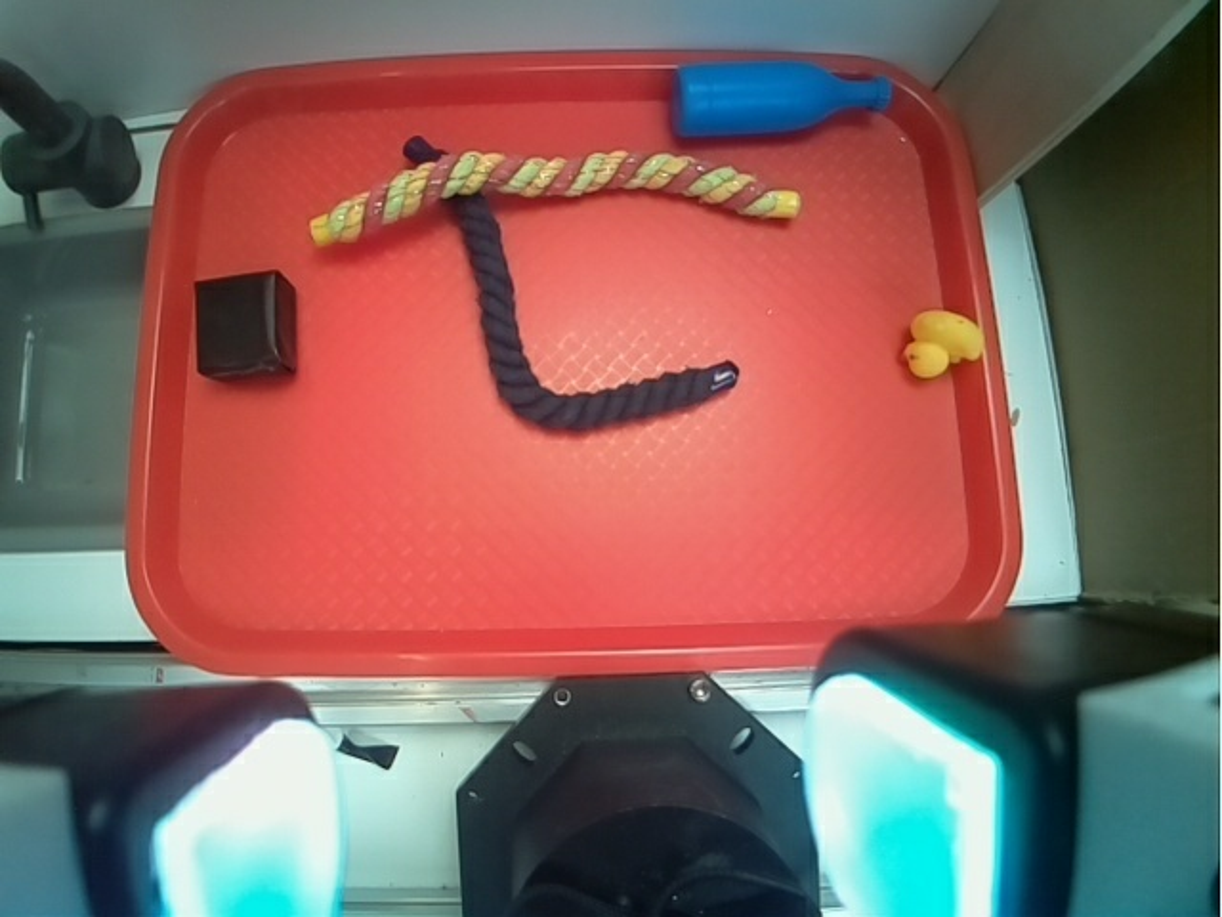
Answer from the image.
<question>The blue bottle near 774,100 less wide than 7.3 cm?
a: No
b: Yes</question>
<answer>b: Yes</answer>
<question>distance from the red tray near 573,533 to the grey faucet near 67,142?
a: 31.0 cm
b: 17.1 cm</question>
<answer>a: 31.0 cm</answer>
<question>For a two-finger grasp, how wide is the black box near 245,323?
a: 9.4 cm
b: 4.3 cm</question>
<answer>b: 4.3 cm</answer>
